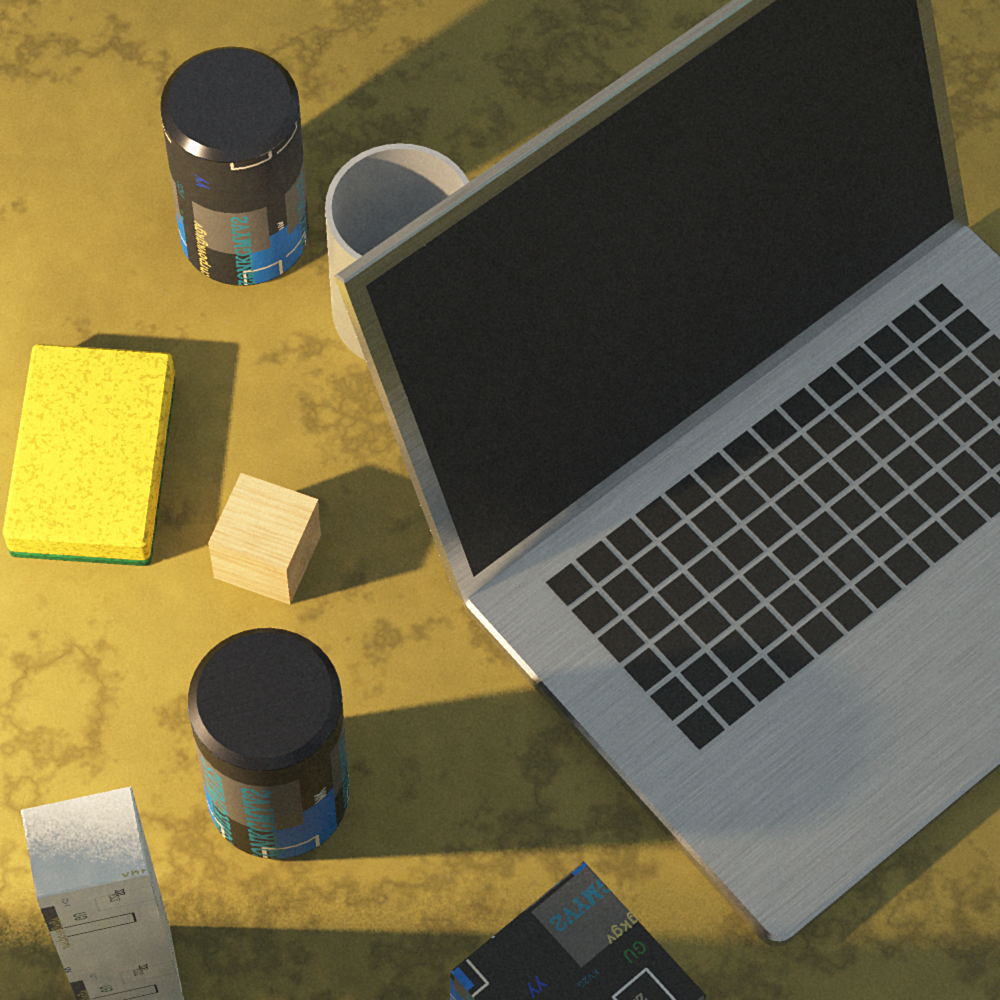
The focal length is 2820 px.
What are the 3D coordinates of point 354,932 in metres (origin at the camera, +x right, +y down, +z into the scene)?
(-0.066, 0.197, 1.287)

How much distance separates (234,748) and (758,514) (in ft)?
1.02

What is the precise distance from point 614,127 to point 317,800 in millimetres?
328

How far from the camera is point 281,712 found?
3.947 feet

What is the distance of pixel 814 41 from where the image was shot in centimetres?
131.6

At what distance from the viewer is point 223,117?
133.7 cm

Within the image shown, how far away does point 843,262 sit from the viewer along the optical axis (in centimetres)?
140.2

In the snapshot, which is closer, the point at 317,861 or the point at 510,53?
the point at 317,861

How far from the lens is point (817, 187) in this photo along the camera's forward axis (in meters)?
1.36

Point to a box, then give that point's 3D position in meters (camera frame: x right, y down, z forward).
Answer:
(102, 897), at (-0.158, 0.158, 1.121)

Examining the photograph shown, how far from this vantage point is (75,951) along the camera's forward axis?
117.1 centimetres

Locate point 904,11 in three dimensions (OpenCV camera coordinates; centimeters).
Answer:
(19.2, -23.2, 134.4)

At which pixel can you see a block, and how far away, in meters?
(265, 538), 1.331 meters

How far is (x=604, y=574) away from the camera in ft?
4.45

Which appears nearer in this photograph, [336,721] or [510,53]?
[336,721]

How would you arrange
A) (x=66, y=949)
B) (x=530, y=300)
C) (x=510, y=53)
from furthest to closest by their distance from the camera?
(x=510, y=53)
(x=530, y=300)
(x=66, y=949)

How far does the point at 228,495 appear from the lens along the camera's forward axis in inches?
54.51

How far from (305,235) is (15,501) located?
207mm

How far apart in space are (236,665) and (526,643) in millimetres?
179
